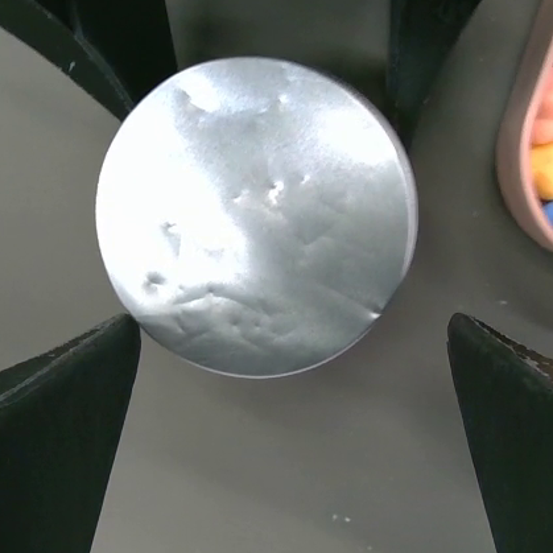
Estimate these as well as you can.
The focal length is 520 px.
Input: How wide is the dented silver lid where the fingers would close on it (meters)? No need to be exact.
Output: The dented silver lid is approximately 0.08 meters in width.
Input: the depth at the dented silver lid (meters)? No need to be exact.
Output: Along the camera's viewing axis, the dented silver lid is 0.13 meters out.
